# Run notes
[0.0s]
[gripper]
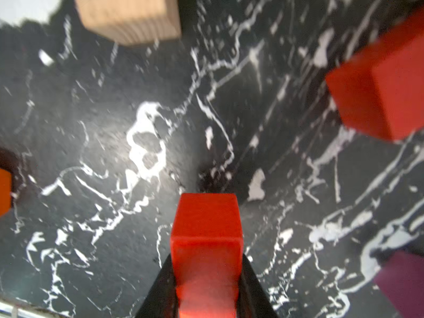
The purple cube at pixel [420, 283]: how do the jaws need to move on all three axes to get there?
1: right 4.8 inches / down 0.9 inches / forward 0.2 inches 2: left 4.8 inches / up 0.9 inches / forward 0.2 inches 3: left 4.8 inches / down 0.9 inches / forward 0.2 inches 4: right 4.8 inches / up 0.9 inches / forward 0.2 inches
1

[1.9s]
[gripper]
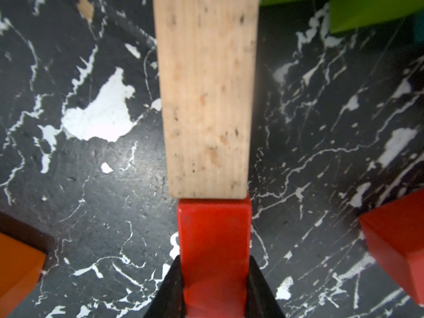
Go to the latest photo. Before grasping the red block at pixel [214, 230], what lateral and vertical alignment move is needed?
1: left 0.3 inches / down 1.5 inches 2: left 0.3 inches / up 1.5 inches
2

